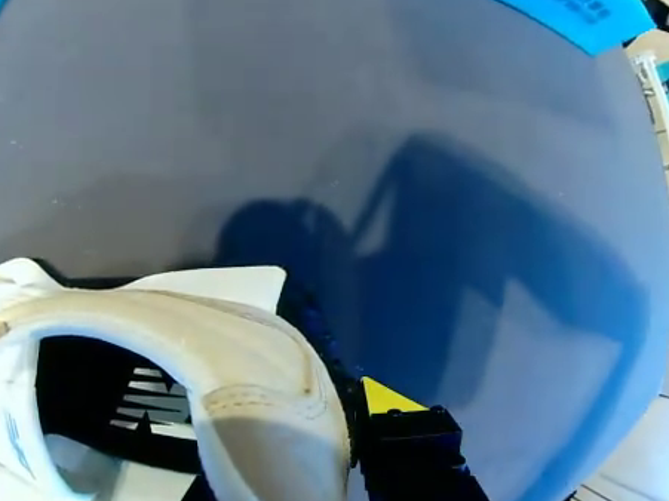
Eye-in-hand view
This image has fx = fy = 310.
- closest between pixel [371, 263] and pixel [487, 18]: pixel [371, 263]
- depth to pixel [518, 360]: 20.5 centimeters
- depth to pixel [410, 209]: 18.2 centimeters
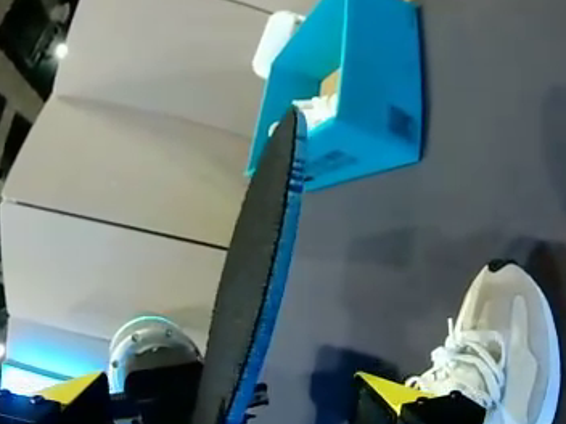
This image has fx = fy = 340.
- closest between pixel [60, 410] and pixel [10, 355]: pixel [60, 410]
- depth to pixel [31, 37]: 423.0 centimeters
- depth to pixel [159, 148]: 171.6 centimeters
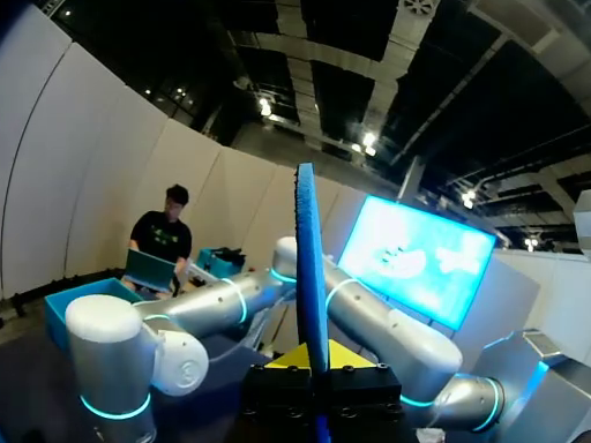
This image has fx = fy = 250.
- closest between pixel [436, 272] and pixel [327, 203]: pixel [436, 272]
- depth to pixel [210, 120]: 562.2 centimeters
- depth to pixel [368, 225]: 179.3 centimeters
